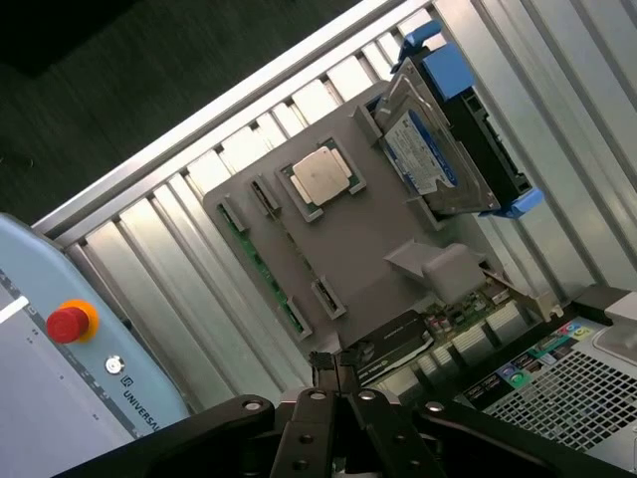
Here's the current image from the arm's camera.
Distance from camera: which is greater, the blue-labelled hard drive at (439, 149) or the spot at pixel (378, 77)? The spot at pixel (378, 77)
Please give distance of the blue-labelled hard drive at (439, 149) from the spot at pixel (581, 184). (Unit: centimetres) 22.3 centimetres
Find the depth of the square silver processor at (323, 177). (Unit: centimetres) 35.2 centimetres
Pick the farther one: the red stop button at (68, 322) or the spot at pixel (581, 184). The spot at pixel (581, 184)
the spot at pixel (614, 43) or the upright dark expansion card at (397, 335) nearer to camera The upright dark expansion card at (397, 335)
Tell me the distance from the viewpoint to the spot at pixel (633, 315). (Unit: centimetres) 30.2 centimetres
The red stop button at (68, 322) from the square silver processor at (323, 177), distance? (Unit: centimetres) 24.4 centimetres
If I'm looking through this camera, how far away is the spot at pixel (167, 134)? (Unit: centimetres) 37.1 centimetres
